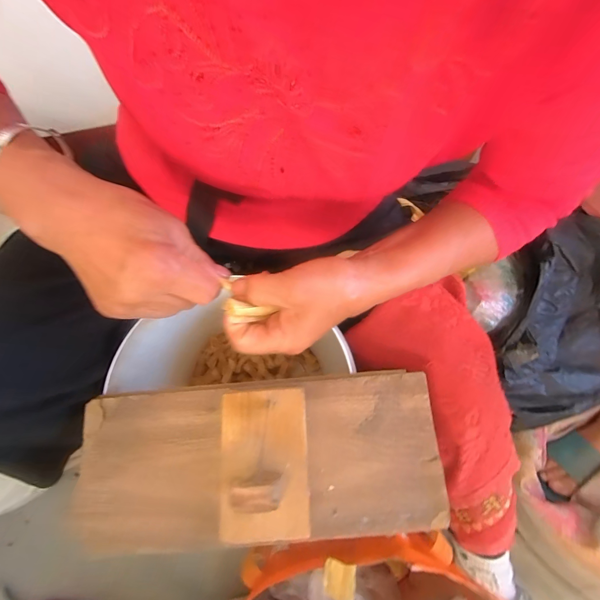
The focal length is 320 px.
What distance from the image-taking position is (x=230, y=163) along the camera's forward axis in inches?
9.43

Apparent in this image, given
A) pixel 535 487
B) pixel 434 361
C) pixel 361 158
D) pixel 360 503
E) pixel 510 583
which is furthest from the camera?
pixel 535 487

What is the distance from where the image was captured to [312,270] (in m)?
0.222

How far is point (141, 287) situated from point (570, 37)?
0.249 metres

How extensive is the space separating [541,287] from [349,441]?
351 millimetres

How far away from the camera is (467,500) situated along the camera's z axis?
0.418 meters

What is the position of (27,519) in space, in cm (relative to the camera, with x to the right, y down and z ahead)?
(-53.5, 43.2, 62.0)

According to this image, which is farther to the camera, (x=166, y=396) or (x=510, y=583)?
(x=510, y=583)

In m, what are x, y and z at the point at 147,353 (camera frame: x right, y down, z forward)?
(-0.214, 0.075, 0.443)

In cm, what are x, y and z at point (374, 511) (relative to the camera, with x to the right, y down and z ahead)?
(7.8, 22.3, 33.3)

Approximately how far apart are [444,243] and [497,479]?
0.348 m

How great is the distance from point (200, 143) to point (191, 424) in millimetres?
291

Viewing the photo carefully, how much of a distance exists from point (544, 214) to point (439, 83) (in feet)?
0.602

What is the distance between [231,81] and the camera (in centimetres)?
18.3

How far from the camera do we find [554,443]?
24.01 inches

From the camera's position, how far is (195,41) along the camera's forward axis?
0.541 feet

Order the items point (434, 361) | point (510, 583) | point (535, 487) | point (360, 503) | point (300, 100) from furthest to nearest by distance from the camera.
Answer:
point (535, 487), point (510, 583), point (434, 361), point (360, 503), point (300, 100)

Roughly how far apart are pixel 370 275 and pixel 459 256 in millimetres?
88

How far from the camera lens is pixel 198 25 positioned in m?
0.158

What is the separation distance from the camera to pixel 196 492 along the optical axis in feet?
1.115

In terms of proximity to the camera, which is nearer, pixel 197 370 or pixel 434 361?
pixel 434 361

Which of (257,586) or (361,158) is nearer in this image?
(361,158)

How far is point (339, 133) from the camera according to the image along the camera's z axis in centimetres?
20.2
